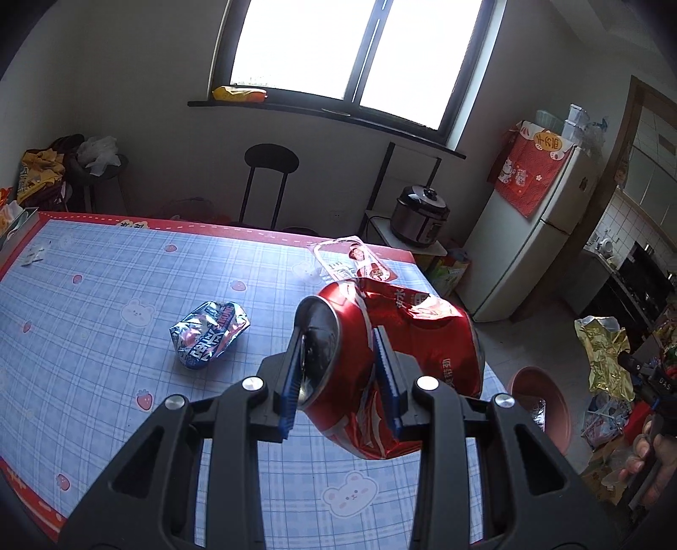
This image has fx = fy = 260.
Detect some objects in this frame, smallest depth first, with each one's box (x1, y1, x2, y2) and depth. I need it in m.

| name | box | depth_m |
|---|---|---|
| crumpled blue foil wrapper | [170, 301, 250, 369] | 0.314 |
| yellow plastic package | [212, 86, 267, 103] | 0.899 |
| black chair | [239, 143, 299, 230] | 1.024 |
| red cloth cover | [494, 121, 573, 217] | 1.103 |
| electric pressure cooker | [390, 186, 449, 247] | 1.223 |
| white refrigerator | [456, 147, 599, 322] | 1.380 |

